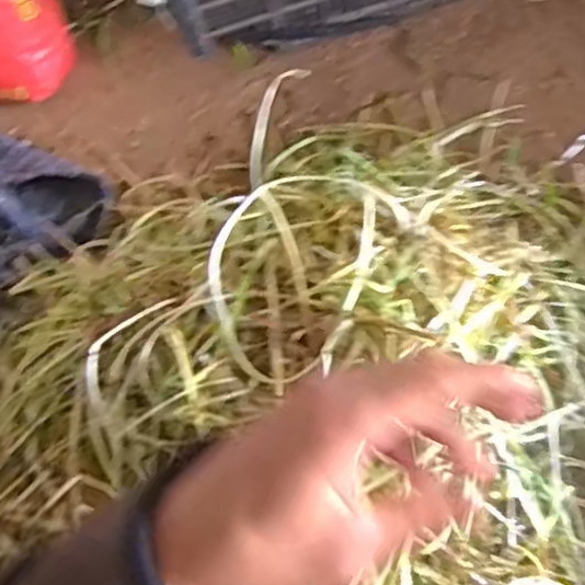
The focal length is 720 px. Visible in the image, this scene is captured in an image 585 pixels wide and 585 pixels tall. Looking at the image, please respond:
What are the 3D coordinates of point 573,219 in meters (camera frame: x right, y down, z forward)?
(0.376, -0.096, 0.912)

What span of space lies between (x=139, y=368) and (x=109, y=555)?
440 mm

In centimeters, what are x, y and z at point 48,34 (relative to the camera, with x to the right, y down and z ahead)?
(-36.1, -39.2, 112.4)

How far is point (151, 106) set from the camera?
112.6 cm

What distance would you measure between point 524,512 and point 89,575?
18.25 inches

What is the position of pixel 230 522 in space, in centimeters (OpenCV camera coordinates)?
(-1.9, 7.5, 25.6)

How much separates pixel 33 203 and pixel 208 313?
0.477m

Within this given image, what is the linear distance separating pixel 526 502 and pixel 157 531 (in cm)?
45.3

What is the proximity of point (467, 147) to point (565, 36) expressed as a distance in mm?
307

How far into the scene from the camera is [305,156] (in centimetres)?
101.9

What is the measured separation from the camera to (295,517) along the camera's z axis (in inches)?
9.94

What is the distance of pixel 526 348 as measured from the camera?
0.710 m

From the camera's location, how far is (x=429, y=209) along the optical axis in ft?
2.436

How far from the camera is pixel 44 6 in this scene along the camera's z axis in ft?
3.575

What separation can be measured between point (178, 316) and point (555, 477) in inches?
14.99

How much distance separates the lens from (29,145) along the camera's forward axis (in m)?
1.126

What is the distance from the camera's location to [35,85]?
3.814ft

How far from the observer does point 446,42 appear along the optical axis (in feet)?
3.702
